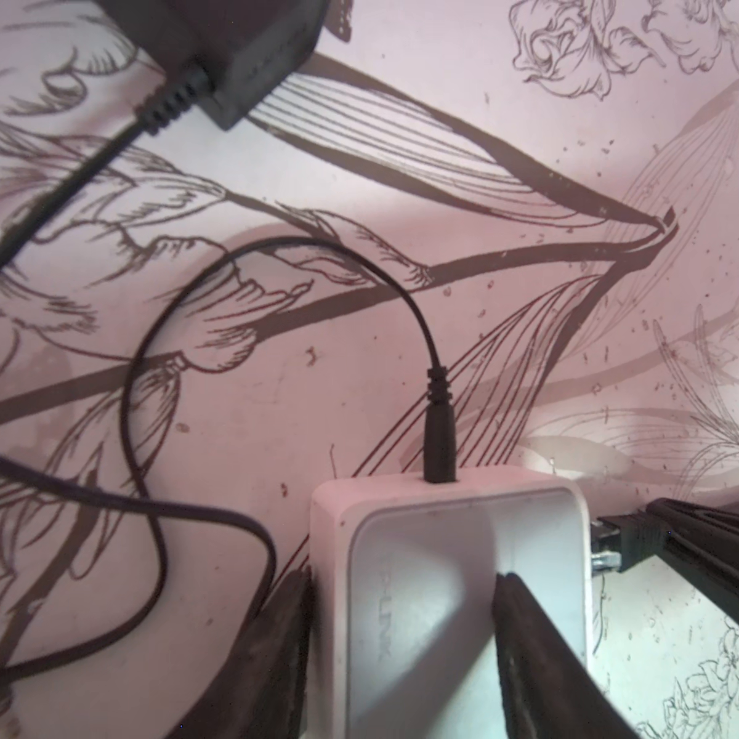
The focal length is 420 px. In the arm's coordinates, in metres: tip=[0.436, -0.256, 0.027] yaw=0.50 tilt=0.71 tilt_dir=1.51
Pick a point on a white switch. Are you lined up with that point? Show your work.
White switch: at (410, 576)
Going straight down, the gripper lands at: (397, 601)
Error right in the picture ~ -0.002 m
Error up in the picture ~ 0.008 m
Picture right, in the arm's axes = (cos(yaw), sin(yaw)) = (cos(0.50), sin(0.50)) = (0.878, 0.479)
Picture up, in the arm's axes = (-sin(yaw), cos(yaw)) = (-0.479, 0.878)
Move = error right * picture right + error up * picture up = -0.002 * (0.878, 0.479) + 0.008 * (-0.479, 0.878) = (-0.006, 0.006) m
Target = tip + move = (0.436, -0.256) + (-0.006, 0.006) = (0.430, -0.250) m
Distance to move = sqrt((-0.006)**2 + 0.006**2) = 0.008 m
Lined up (within 0.02 m)? 0.008 < 0.02, so yes
